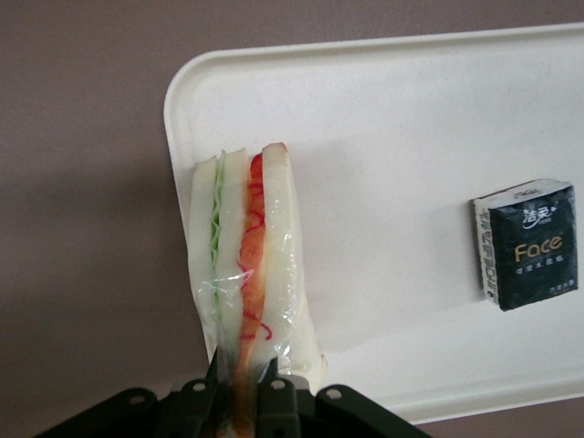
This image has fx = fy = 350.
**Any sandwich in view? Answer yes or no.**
Yes.

